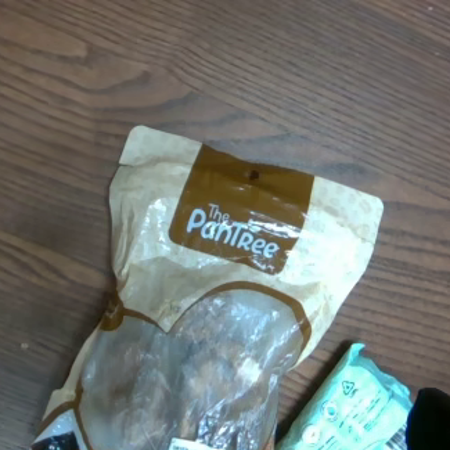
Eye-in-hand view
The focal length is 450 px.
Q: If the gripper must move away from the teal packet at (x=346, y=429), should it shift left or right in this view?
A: Left
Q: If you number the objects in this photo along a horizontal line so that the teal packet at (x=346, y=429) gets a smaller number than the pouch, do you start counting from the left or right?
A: Right
